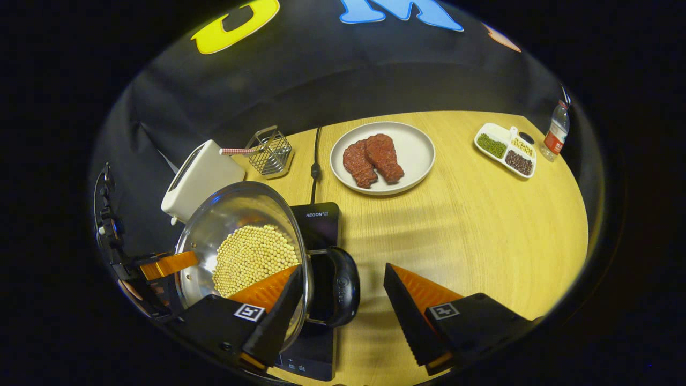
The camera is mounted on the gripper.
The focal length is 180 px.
[request] I'd like the distance from the camera to the wooden table at (482, 225). Measure in centimeters.
[reply] I'd say 20.2 cm.
[request] what's the gap in depth from the black induction cooktop at (322, 220) to the white toaster at (201, 175)
Measure in centimeters.
[reply] My estimate is 5.6 cm.
[request] distance the black induction cooktop at (322, 220) and pixel (349, 67)
Measure in centimeters.
[reply] The distance is about 41.8 cm.
[request] Find how much deeper pixel (211, 117) is than pixel (318, 172) in this image. Measure in centimeters.
[reply] Around 5.6 cm, I think.
[request] Work out how far the steel pot at (220, 215) is from the camera's viewpoint. Measure in centimeters.
[reply] That's 22.8 cm.
[request] Is pixel (349, 67) less than 10 cm from the camera?
[reply] No.
[request] depth of pixel (328, 126)
Measure in centimeters.
[reply] The depth is 46.5 cm.
[request] depth of pixel (347, 117)
Measure in centimeters.
[reply] Its depth is about 45.3 cm.
